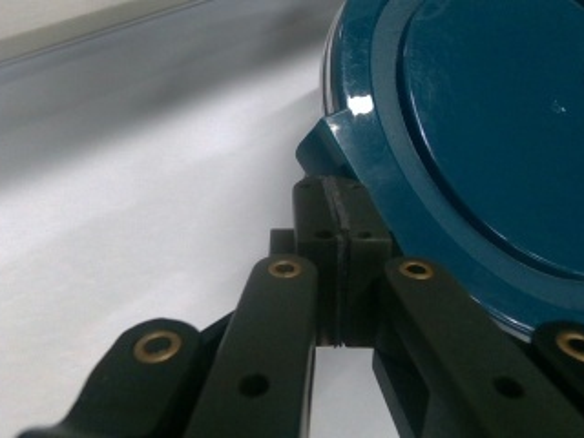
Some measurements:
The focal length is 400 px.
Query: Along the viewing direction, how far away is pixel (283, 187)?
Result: 6.6 in
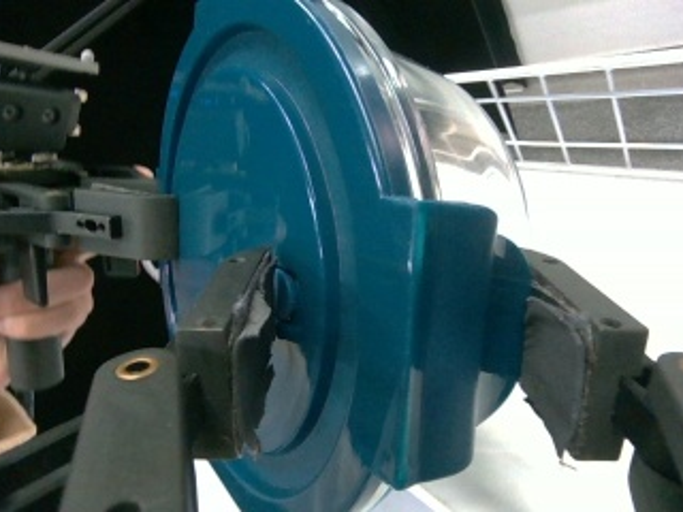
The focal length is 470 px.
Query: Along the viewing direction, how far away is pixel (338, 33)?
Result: 3.2 in
